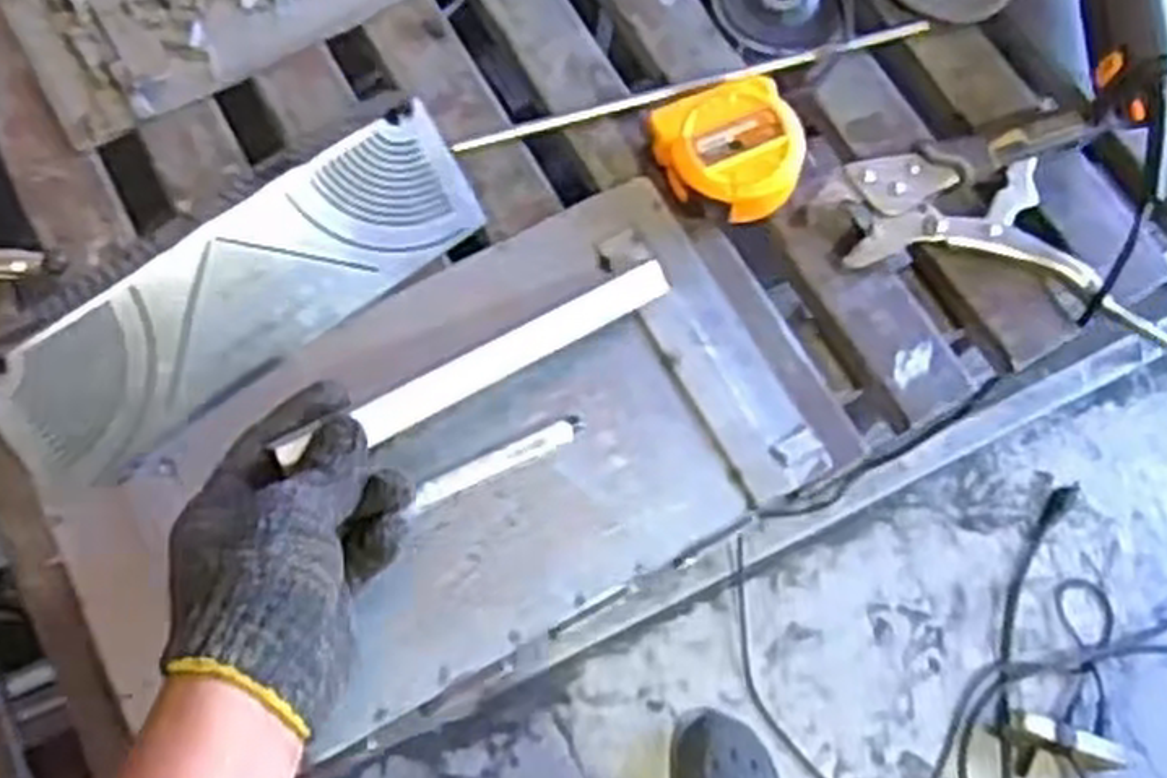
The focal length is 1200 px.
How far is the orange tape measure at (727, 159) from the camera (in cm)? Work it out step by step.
Opposite edges: (649, 150), (807, 150)
Real span ~ 9.3 cm
Span in pixels = 807 - 649 = 158 px
Depth = focal length * real span / span in pixels = 1200 * 9.3 / 158 = 70.6 cm
